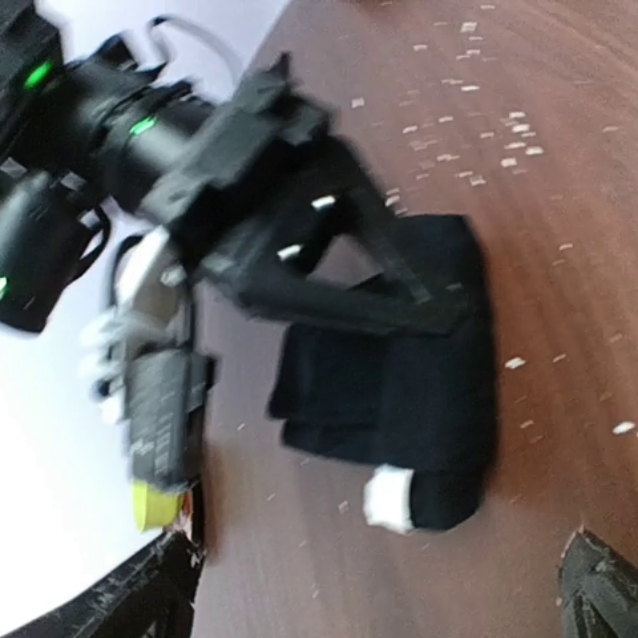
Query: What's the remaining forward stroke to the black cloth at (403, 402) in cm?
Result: 7.6 cm.
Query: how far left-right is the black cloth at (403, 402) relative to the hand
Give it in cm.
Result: Right 1.0 cm.
